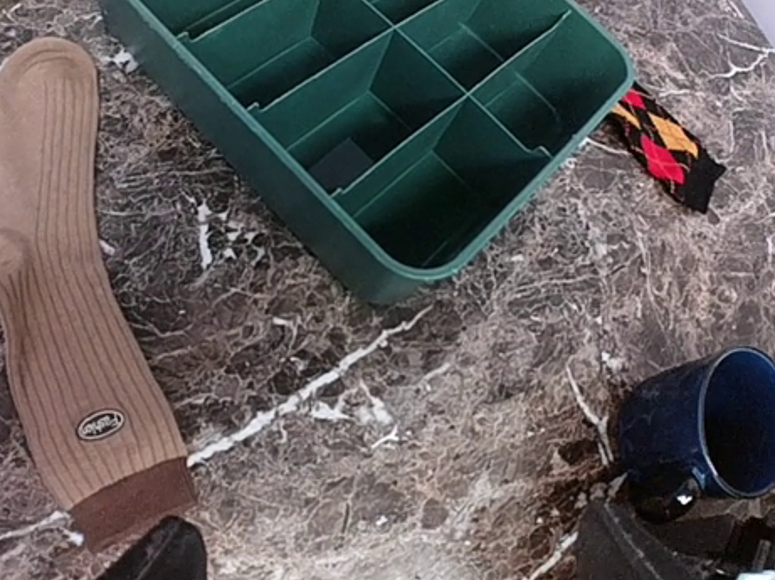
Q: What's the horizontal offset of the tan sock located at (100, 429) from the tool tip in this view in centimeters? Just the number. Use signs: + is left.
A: 14.6
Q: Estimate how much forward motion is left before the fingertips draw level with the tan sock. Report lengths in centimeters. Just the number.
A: 13.6
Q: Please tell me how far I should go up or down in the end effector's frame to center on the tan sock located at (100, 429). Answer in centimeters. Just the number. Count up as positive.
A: -10.8
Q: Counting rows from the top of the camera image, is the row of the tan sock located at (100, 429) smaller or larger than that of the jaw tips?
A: smaller
